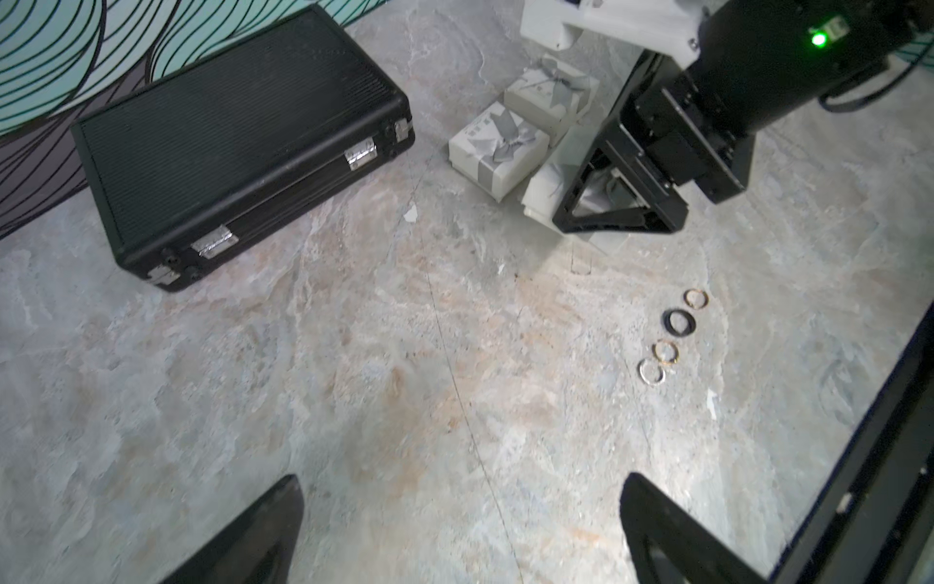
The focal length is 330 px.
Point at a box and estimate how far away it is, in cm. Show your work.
Position in the image: (501, 147)
Edge pixels: (468, 177), (526, 121)
Apparent size = sqrt((526 - 468)**2 + (177 - 121)**2) = 81 px
Actual size ~ 7.9 cm
Depth = focal length * actual size / apparent size = 330 * 7.9 / 81 = 32.2 cm
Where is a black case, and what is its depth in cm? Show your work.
Position in the image: (244, 138)
Edge pixels: (101, 218), (387, 76)
Apparent size = sqrt((387 - 101)**2 + (218 - 76)**2) = 319 px
Actual size ~ 29.2 cm
Depth = focal length * actual size / apparent size = 330 * 29.2 / 319 = 30.2 cm
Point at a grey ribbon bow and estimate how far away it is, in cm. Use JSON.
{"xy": [569, 83], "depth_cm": 35.4}
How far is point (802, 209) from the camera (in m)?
0.327
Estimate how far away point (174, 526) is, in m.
0.260
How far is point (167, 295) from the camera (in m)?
0.335
